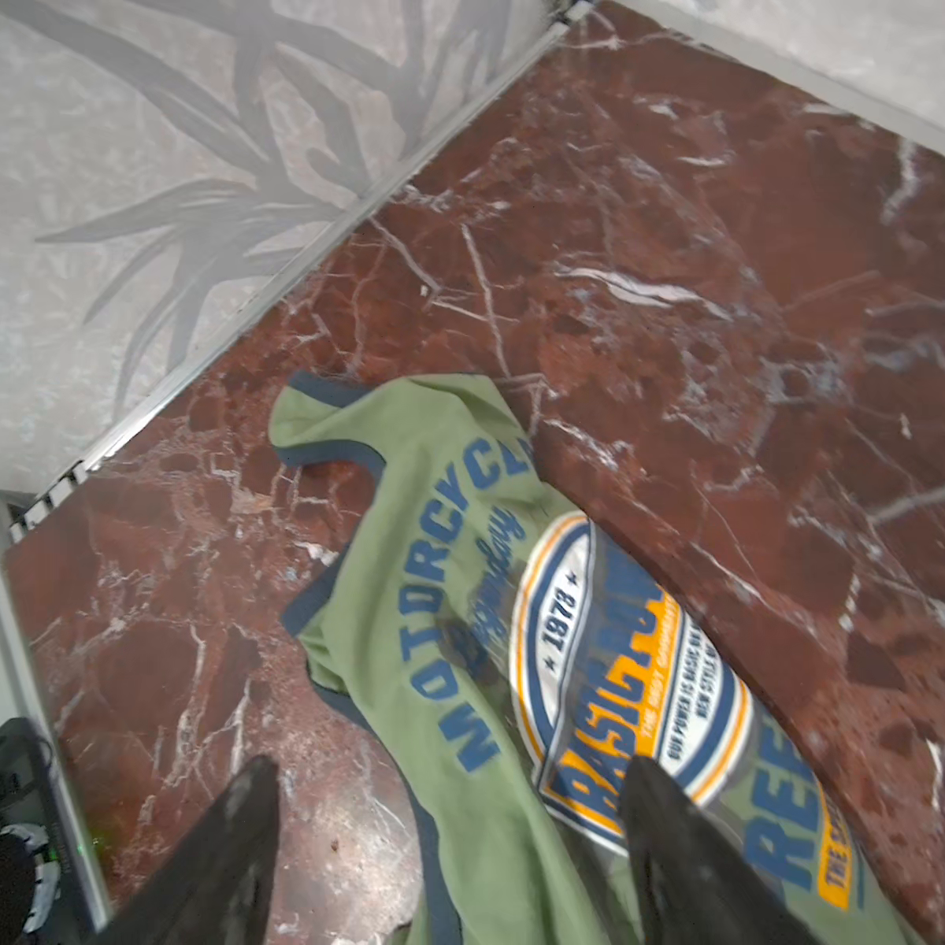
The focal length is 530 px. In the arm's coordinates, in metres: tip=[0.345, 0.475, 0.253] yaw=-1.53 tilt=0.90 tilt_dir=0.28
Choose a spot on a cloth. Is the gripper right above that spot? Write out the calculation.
Cloth: pixel (518, 661)
Going straight down, the gripper lands at: (551, 735)
Gap right in the picture ≈ -0.015 m
Gap up in the picture ≈ 0.034 m
Picture right, in the arm's axes = (cos(yaw), sin(yaw)) = (cos(-1.53), sin(-1.53)) = (0.041, -0.999)
Picture up, in the arm's axes = (-sin(yaw), cos(yaw)) = (0.999, 0.041)
Move = gap right * picture right + gap up * picture up = -0.015 * (0.041, -0.999) + 0.034 * (0.999, 0.041) = (0.033, 0.016) m
New position = tip + move = (0.345, 0.475) + (0.033, 0.016) = (0.378, 0.491) m
Length of the move = sqrt(0.033^2 + 0.016^2) = 0.037 m
Lined up (within 0.02 m)? 0.037 >= 0.02, so no
